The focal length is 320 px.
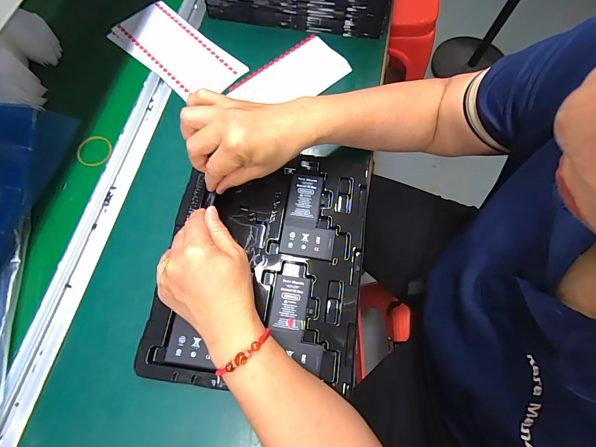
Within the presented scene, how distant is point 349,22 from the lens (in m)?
0.482

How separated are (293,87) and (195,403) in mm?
419

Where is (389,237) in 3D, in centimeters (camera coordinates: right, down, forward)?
(15.8, 2.4, 54.1)

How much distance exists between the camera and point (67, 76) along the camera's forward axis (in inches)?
19.30

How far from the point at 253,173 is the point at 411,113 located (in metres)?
0.198

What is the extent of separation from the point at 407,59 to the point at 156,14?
2.472 feet

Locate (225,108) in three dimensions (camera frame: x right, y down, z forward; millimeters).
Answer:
(-69, -112, 311)

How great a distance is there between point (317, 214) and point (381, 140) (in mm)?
117

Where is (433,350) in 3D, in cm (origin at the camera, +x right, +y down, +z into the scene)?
(15.7, 14.6, 36.5)

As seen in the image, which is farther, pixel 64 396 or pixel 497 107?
pixel 64 396

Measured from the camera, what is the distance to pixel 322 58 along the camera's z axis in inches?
18.83

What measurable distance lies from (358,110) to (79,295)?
1.237ft

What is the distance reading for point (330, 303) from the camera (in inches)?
13.89

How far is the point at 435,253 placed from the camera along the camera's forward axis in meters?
0.508

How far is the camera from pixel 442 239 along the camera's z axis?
52.2cm

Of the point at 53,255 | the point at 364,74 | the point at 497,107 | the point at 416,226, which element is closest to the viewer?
the point at 497,107

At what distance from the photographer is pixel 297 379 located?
28.3cm

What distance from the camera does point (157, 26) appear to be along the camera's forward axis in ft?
1.656

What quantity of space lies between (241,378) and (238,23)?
50.9 cm

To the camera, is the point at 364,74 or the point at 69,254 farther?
the point at 364,74

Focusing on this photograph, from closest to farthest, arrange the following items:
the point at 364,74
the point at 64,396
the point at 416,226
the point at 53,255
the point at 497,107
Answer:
the point at 497,107
the point at 64,396
the point at 53,255
the point at 364,74
the point at 416,226

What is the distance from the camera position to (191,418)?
0.324 m

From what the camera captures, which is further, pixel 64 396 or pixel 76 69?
pixel 76 69
